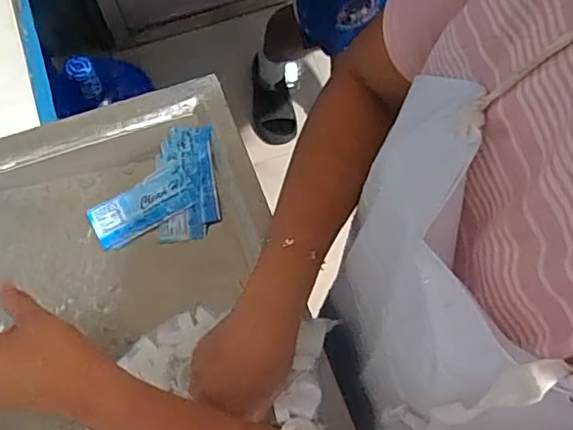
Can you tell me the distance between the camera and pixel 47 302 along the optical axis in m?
0.522

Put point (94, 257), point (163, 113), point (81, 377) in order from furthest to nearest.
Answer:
point (163, 113)
point (94, 257)
point (81, 377)

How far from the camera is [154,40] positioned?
66.45 inches

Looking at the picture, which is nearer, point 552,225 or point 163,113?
point 552,225

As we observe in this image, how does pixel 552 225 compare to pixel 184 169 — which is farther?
pixel 184 169

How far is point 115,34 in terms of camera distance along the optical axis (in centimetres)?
160.4

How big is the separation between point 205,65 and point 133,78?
0.555 m

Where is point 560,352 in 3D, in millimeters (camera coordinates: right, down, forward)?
(112, 56, 223)

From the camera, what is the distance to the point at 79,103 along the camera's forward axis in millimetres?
1159

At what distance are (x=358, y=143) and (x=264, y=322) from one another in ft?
0.528

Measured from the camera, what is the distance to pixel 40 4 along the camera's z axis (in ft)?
4.673

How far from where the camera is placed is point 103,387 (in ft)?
1.195

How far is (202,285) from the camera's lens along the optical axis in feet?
1.750

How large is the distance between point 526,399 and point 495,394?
0.018 metres

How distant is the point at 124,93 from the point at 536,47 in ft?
3.681

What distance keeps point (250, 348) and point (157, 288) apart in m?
0.152

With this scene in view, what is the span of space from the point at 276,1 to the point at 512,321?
5.536 ft

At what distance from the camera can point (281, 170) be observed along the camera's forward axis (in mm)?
1568

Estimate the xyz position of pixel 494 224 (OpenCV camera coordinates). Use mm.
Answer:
(101, 4, 266)

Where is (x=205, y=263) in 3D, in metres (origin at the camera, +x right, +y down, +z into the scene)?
(-0.081, 0.049, 0.541)

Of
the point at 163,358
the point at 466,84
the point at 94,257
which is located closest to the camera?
the point at 466,84

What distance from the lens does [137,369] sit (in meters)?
0.484

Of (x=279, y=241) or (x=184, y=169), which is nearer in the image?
(x=279, y=241)
